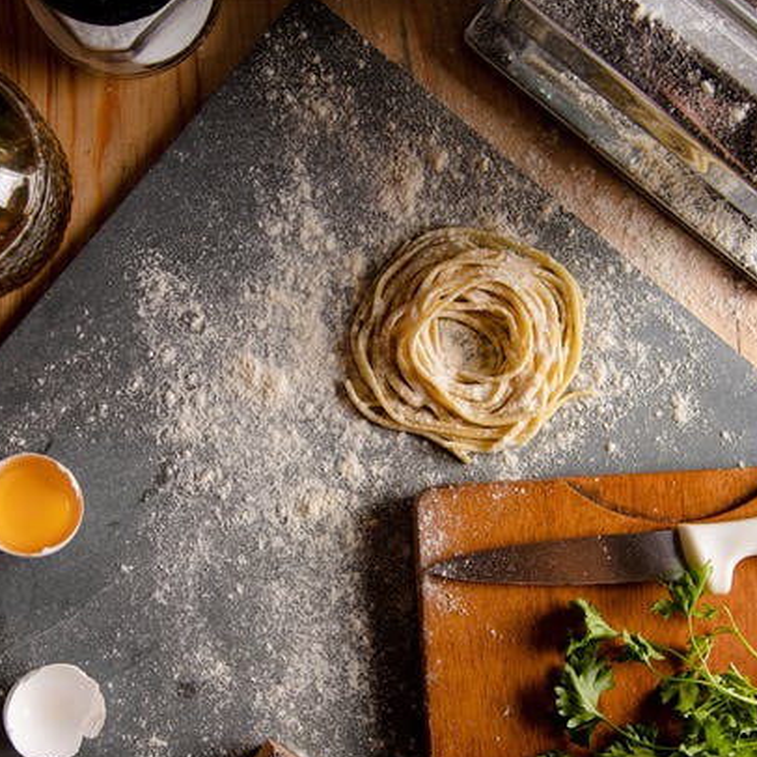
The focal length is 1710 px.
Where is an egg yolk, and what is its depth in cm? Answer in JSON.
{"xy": [32, 504], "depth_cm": 67.6}
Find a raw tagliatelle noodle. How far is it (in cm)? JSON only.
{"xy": [467, 342], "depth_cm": 71.2}
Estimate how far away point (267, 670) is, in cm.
69.2
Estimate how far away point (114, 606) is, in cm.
69.1
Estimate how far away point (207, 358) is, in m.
0.699
